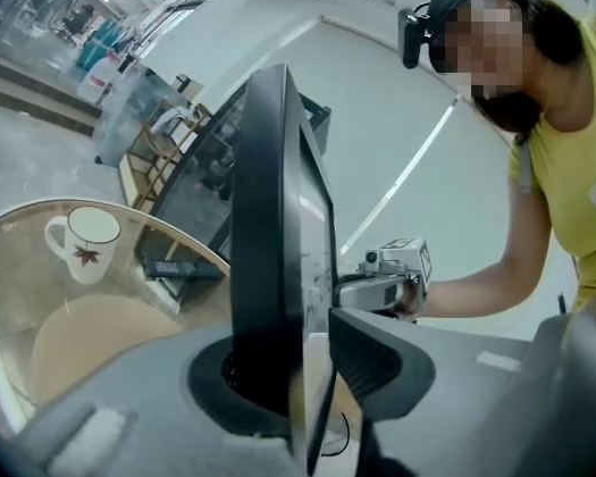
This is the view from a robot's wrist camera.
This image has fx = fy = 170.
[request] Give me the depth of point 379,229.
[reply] From the viewpoint of this photo, point 379,229 is 46.2 inches away.
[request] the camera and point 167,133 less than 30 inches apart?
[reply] Nope.
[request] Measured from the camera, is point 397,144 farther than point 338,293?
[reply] Yep.
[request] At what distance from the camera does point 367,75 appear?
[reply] Point 367,75 appears at a camera distance of 42.7 inches.
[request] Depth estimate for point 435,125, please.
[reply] The range from the camera to point 435,125 is 40.1 inches.
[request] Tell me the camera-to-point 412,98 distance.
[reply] Point 412,98 lies at roughly 40.6 inches from the camera.
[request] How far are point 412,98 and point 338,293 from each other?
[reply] A string stretched from point 412,98 to point 338,293 would measure 71.0 inches.
